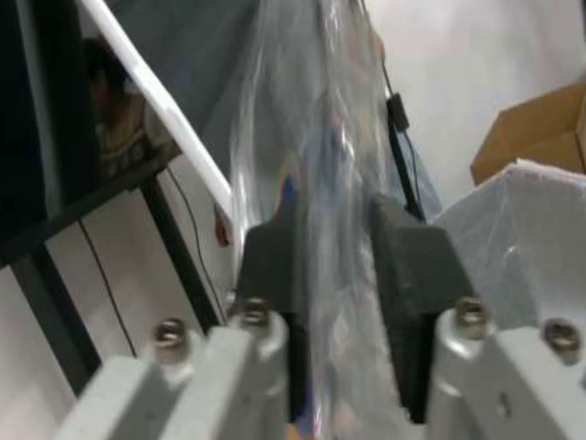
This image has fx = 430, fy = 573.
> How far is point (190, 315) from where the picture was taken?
roughly 120.7 centimeters
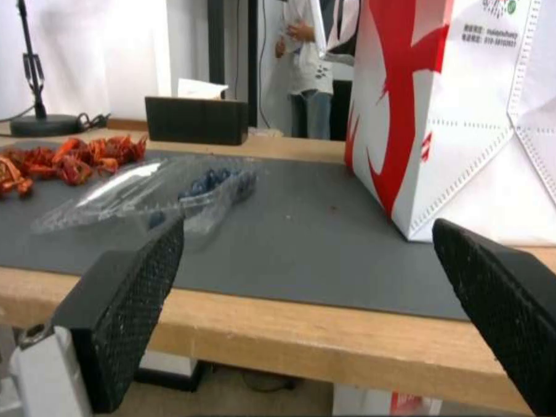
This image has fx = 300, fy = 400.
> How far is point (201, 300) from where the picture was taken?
roughly 23.1 centimeters
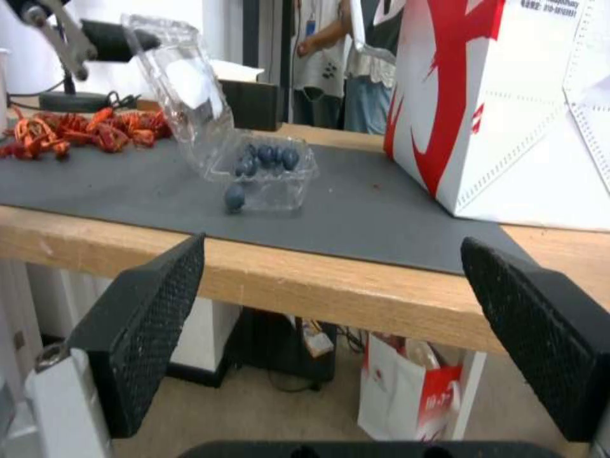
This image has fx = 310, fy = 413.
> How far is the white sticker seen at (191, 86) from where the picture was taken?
roughly 27.3 centimeters
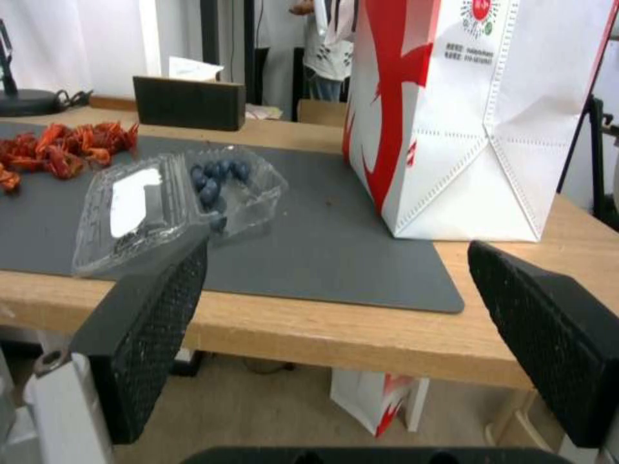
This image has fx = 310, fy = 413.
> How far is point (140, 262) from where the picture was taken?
roughly 29.3 centimeters
